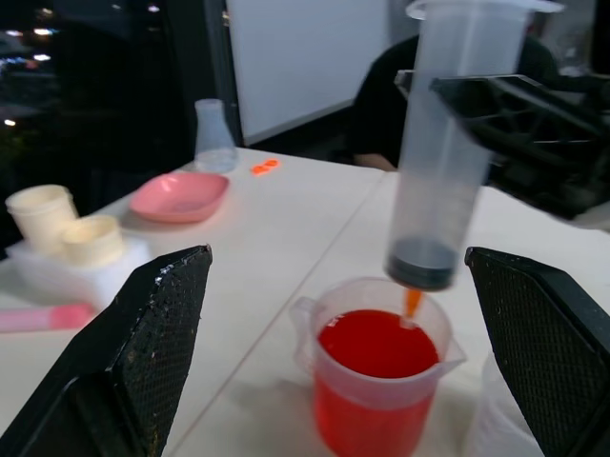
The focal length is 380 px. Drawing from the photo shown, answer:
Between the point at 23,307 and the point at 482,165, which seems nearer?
the point at 482,165

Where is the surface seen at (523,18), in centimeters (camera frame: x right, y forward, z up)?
(8.8, 14.6, 8.6)

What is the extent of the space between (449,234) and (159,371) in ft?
0.519

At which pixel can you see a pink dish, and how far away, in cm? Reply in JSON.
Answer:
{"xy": [180, 195], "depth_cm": 63.5}

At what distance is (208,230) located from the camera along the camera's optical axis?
0.557 m

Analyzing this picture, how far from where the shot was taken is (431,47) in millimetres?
158

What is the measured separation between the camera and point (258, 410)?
31.5 cm

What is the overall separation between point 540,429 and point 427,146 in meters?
0.125

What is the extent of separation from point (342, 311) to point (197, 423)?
152 millimetres

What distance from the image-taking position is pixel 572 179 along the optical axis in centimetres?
15.6

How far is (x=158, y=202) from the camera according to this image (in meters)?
0.609

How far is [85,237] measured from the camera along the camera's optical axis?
1.345 feet

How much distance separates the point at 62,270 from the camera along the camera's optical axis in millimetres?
401

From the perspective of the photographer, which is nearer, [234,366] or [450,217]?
[450,217]

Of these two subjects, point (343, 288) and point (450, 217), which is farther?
point (343, 288)

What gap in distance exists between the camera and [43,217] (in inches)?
16.01

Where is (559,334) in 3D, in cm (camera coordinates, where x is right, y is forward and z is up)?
(4.6, 6.6, -1.8)

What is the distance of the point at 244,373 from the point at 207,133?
500 millimetres
